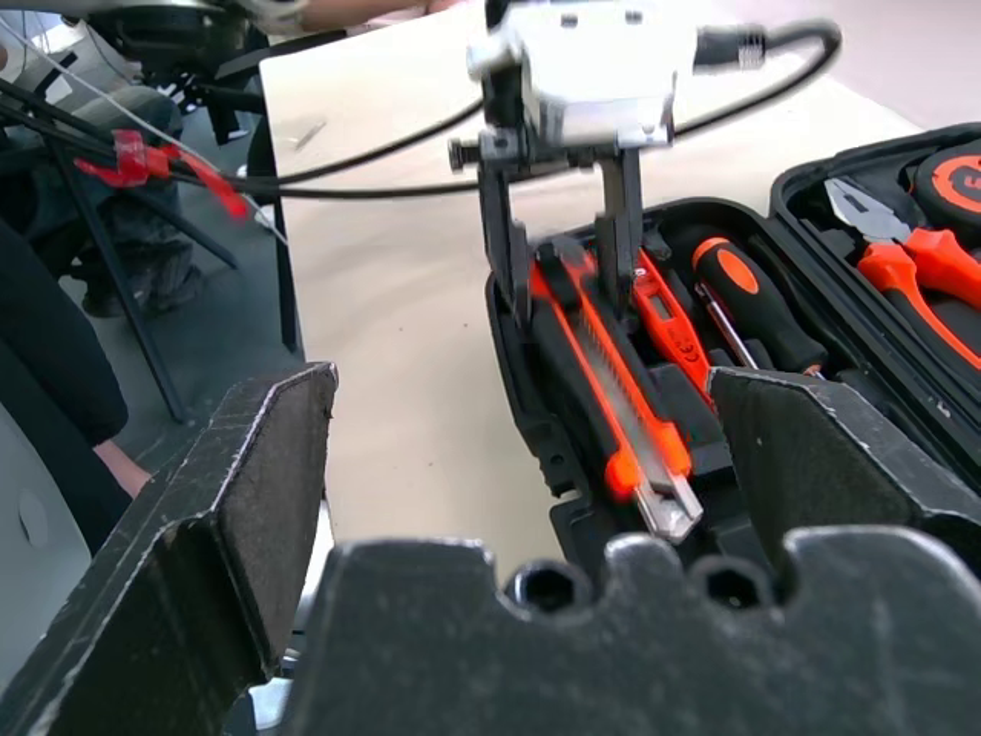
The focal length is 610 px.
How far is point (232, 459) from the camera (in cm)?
6.4
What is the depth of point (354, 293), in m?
0.344
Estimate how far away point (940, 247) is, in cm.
25.5
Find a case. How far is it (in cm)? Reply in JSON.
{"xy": [928, 394], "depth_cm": 21.5}
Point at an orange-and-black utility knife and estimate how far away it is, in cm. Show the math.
Pixel: (577, 333)
Endpoints: (581, 407), (645, 375)
Apparent size = sqrt((645 - 581)^2 + (407 - 375)^2) = 72 px
Physical size ≈ 2.8 cm
Distance from the camera = focal length * physical size / apparent size = 610 * 2.8 / 72 = 23.7 cm
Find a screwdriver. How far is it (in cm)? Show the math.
Pixel: (733, 276)
Endpoints: (736, 329), (781, 294)
Apparent size = sqrt((781 - 736)^2 + (329 - 294)^2) = 57 px
Physical size ≈ 2.4 cm
Distance from the camera = focal length * physical size / apparent size = 610 * 2.4 / 57 = 25.7 cm
